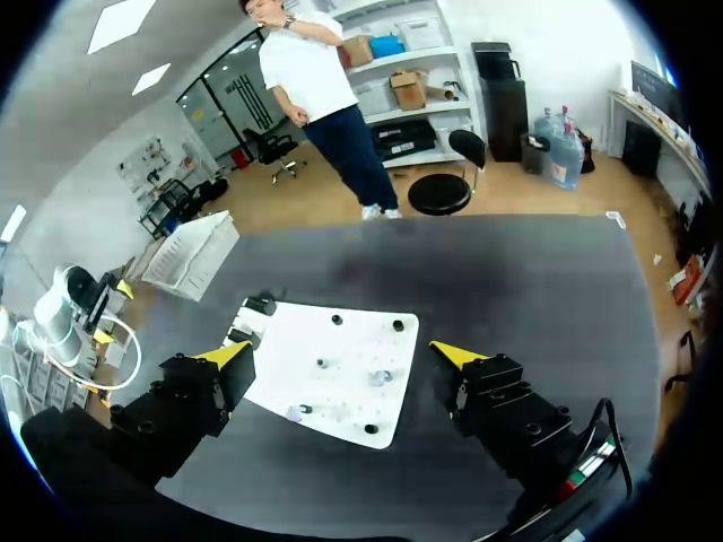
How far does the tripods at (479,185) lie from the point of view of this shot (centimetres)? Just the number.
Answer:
No tripods visible.
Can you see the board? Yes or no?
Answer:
Yes.
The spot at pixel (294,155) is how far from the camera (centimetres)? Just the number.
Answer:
344.5
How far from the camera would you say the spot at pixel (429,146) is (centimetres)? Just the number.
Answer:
170.2
